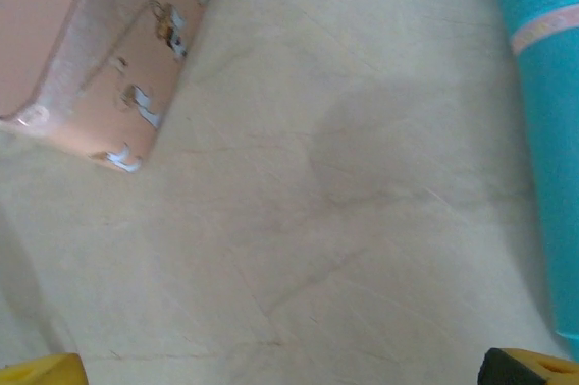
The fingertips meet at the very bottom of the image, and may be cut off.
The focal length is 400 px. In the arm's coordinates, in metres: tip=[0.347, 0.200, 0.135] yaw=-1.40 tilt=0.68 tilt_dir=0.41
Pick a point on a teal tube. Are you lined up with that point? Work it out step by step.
Teal tube: at (563, 161)
Spot straight below the gripper: (329, 335)
Offset right in the picture: about 0.107 m
Offset up in the picture: about 0.075 m
Picture right, in the arm's axes = (cos(yaw), sin(yaw)) = (cos(-1.40), sin(-1.40)) = (0.170, -0.985)
Picture up, in the arm's axes = (-sin(yaw), cos(yaw)) = (0.985, 0.170)
Move = offset right * picture right + offset up * picture up = 0.107 * (0.170, -0.985) + 0.075 * (0.985, 0.170) = (0.092, -0.093) m
New position = tip + move = (0.347, 0.200) + (0.092, -0.093) = (0.439, 0.107) m
Distance to move = sqrt(0.092^2 + (-0.093)^2) = 0.131 m
Lined up (within 0.02 m)? 0.131 >= 0.02, so no
